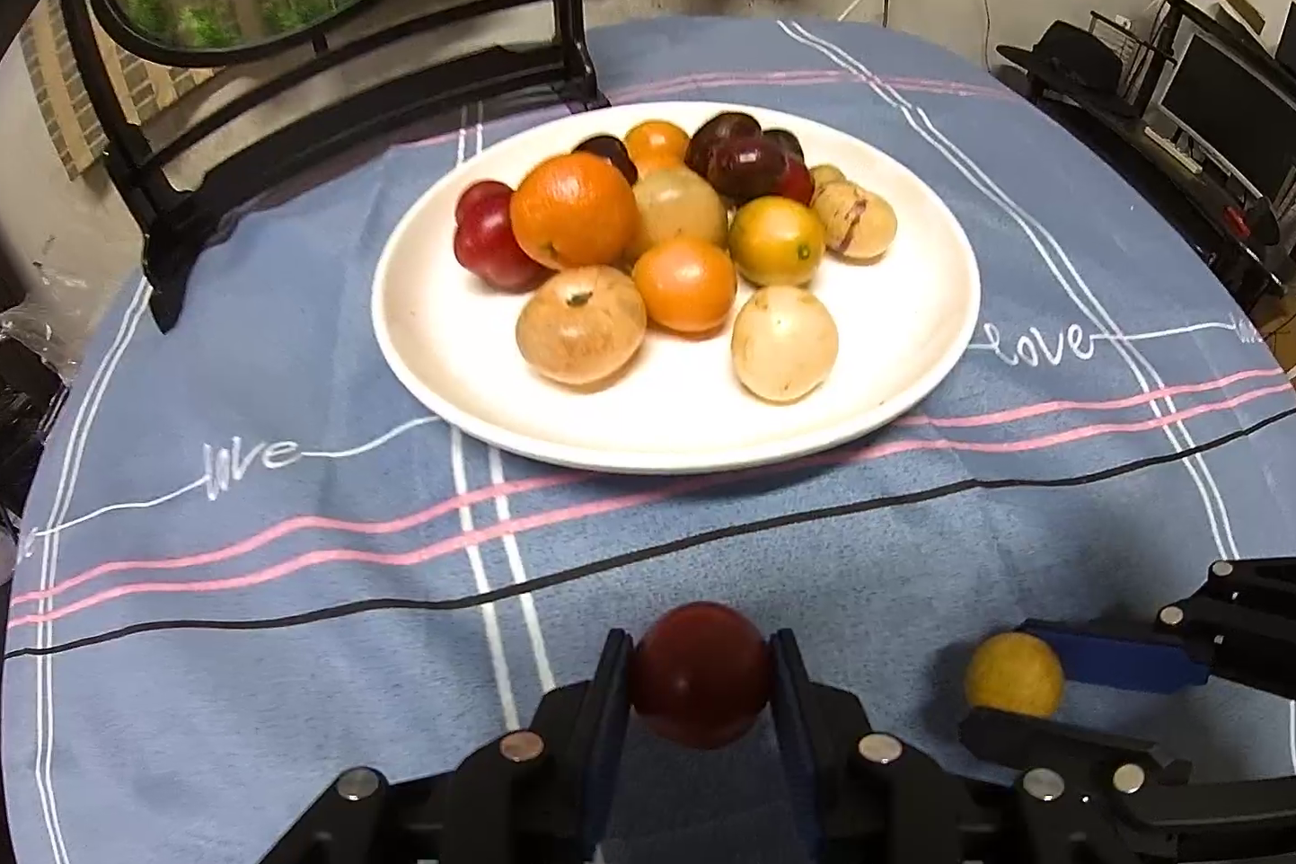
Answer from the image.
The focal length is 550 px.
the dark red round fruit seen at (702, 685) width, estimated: 3 centimetres.
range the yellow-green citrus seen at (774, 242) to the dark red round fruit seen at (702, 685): 16 centimetres.
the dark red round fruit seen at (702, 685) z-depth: 10 centimetres.
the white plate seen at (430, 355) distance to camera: 18 centimetres.
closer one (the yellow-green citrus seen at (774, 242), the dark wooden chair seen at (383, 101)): The yellow-green citrus.
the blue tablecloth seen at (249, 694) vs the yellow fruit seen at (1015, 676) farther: The blue tablecloth.
